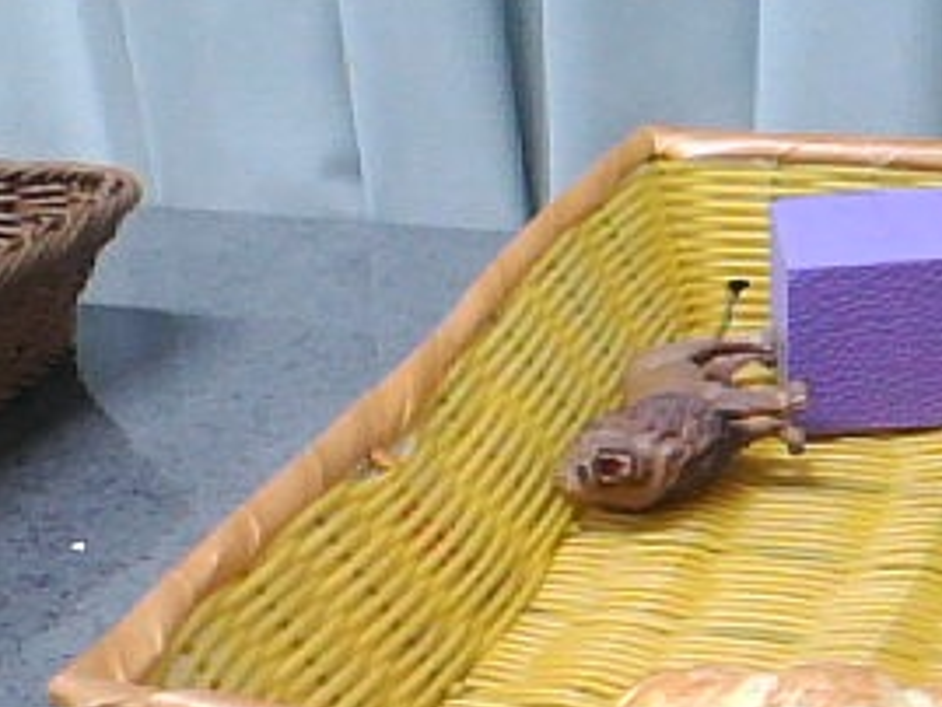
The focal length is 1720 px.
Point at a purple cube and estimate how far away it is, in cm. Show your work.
Location: (877, 278)
Endpoints: (869, 194), (886, 428)
Size in the image = sqrt((886 - 869)**2 + (428 - 194)**2) = 235 px
Physical size ~ 7.9 cm
Distance = focal length * physical size / size in the image = 1720 * 7.9 / 235 = 57.8 cm
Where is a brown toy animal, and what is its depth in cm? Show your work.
Location: (684, 425)
Endpoints: (565, 464), (759, 385)
Size in the image = sqrt((759 - 565)**2 + (464 - 385)**2) = 209 px
Physical size ~ 6.6 cm
Distance = focal length * physical size / size in the image = 1720 * 6.6 / 209 = 54.3 cm
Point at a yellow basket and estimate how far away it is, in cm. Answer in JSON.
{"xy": [393, 652], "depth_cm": 43.7}
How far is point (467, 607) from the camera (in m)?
0.468
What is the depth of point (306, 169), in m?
0.840
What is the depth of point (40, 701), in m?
0.465
